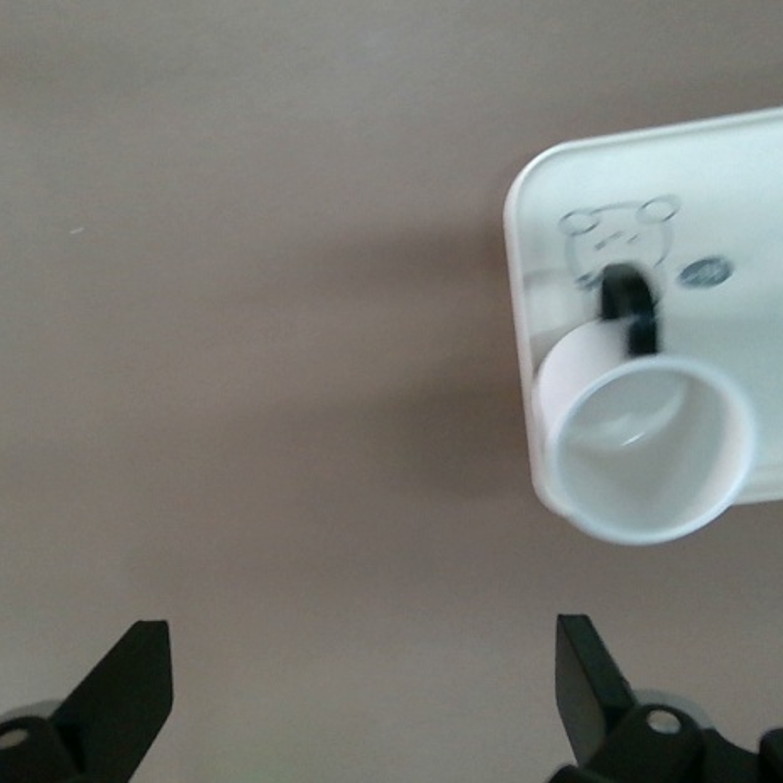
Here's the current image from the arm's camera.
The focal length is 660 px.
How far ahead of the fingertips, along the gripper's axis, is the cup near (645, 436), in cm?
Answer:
Approx. 22.6 cm.
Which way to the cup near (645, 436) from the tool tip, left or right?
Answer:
Right, no doubt.
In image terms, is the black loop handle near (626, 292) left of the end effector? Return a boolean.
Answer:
false
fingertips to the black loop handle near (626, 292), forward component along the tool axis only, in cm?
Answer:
13.9 cm along the approach axis.
